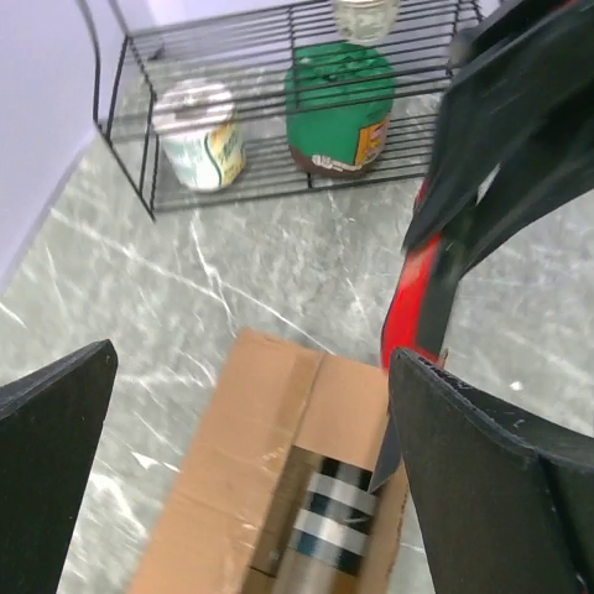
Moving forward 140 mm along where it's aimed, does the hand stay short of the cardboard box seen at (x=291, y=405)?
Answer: No.
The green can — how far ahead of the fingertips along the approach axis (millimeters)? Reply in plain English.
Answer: Still 417 mm.
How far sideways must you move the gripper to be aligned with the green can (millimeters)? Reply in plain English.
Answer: 73 mm right to line up with the green can.
